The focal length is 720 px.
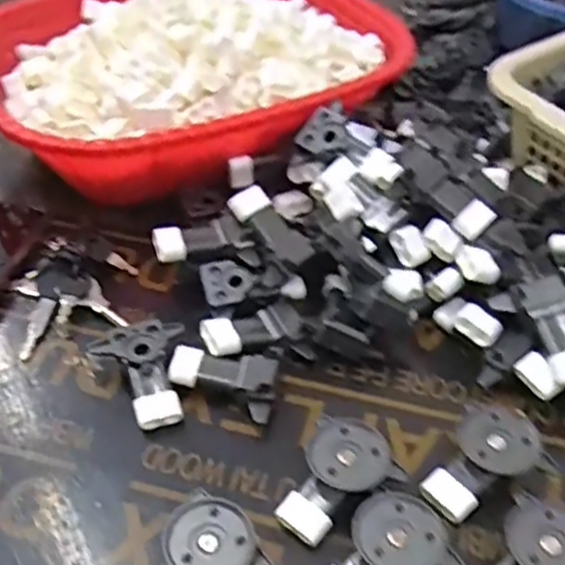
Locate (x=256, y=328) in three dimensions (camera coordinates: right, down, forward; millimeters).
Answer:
(-16, 29, 454)

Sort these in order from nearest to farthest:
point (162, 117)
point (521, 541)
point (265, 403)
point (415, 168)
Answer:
point (521, 541) < point (265, 403) < point (415, 168) < point (162, 117)

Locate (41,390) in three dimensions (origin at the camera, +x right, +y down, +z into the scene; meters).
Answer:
(-0.149, 0.066, 0.434)

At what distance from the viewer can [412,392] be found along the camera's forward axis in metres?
0.45

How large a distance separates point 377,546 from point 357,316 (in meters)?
0.14

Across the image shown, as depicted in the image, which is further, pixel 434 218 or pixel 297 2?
pixel 297 2

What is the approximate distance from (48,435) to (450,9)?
66.0 cm

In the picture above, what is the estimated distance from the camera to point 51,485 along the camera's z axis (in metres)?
0.39

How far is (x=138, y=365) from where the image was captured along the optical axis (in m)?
0.43

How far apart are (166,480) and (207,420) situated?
46mm

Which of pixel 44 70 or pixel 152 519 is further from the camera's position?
pixel 44 70

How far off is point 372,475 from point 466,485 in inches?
2.09

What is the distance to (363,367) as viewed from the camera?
464 millimetres

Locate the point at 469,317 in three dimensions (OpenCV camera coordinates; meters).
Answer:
(0.116, 0.022, 0.454)

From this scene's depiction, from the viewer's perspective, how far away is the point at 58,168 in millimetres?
478

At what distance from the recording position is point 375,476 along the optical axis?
37.7 cm

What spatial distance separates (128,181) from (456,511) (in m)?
0.32

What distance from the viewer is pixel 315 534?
14.47 inches

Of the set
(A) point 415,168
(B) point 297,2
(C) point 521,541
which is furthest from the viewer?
(B) point 297,2

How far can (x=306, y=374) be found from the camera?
17.81 inches

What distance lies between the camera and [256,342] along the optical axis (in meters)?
0.45

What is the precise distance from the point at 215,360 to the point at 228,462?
0.07m

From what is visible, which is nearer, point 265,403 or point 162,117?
point 265,403
